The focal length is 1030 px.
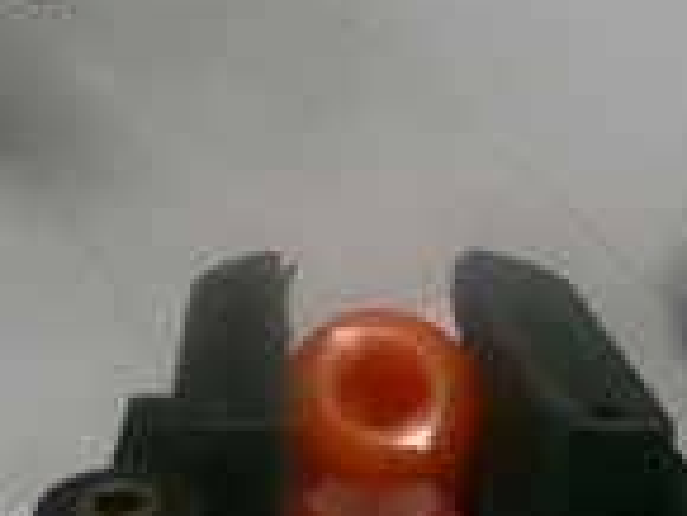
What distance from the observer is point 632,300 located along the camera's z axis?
0.204 meters

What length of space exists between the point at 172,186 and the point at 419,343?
164mm

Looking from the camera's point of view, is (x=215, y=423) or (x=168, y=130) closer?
(x=215, y=423)

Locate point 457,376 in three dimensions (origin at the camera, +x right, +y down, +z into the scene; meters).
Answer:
(0.009, 0.010, 0.083)

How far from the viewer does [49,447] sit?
0.188 meters

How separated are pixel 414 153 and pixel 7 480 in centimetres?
11.7

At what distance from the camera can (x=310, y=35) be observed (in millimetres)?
281

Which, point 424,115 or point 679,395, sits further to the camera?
point 424,115

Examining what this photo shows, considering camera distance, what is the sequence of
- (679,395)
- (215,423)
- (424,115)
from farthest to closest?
1. (424,115)
2. (679,395)
3. (215,423)

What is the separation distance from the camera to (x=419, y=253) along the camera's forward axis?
218 millimetres

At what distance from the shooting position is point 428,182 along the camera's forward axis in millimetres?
234

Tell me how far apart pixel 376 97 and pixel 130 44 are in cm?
7.4

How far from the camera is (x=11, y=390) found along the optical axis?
0.199 meters

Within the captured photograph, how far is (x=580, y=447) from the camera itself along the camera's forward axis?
0.218ft

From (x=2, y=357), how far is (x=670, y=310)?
13.2 cm

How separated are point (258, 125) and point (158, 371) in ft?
0.259

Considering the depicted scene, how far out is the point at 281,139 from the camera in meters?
0.249

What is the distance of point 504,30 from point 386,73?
1.38 inches

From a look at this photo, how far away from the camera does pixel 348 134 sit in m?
0.248

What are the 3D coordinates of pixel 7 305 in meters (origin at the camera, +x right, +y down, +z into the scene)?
(-0.072, 0.010, 0.215)

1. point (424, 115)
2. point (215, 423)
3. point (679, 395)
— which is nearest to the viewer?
point (215, 423)

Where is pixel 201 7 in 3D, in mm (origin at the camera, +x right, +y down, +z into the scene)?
(-41, -72, 295)
